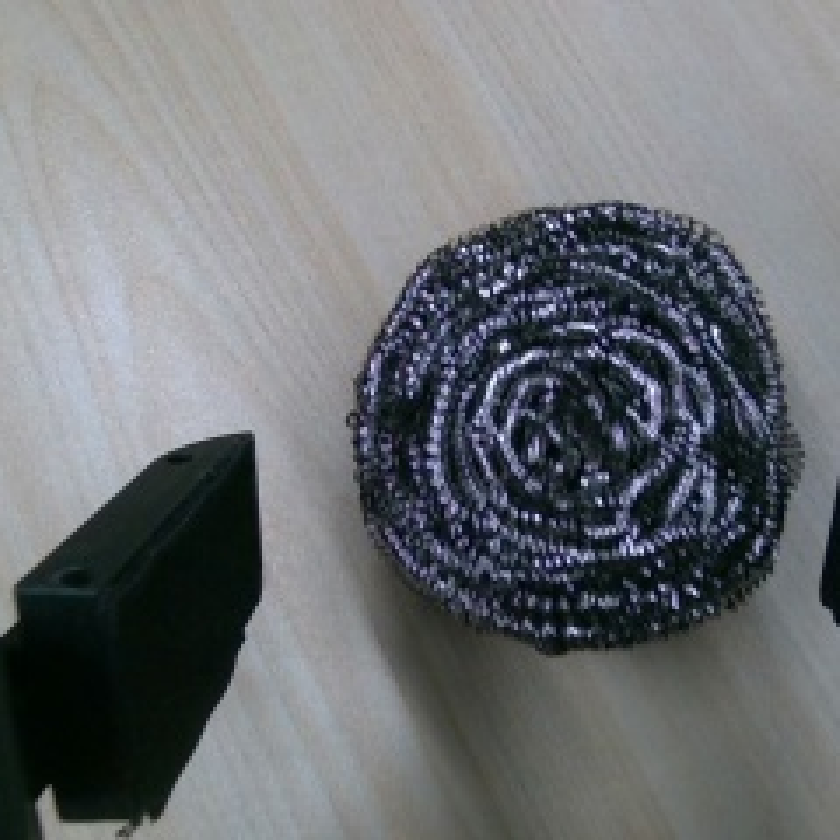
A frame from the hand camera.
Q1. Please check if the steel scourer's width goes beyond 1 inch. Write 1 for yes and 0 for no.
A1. 1

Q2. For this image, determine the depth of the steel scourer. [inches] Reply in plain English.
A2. In camera coordinates, the steel scourer has a depth of 3.6 inches.

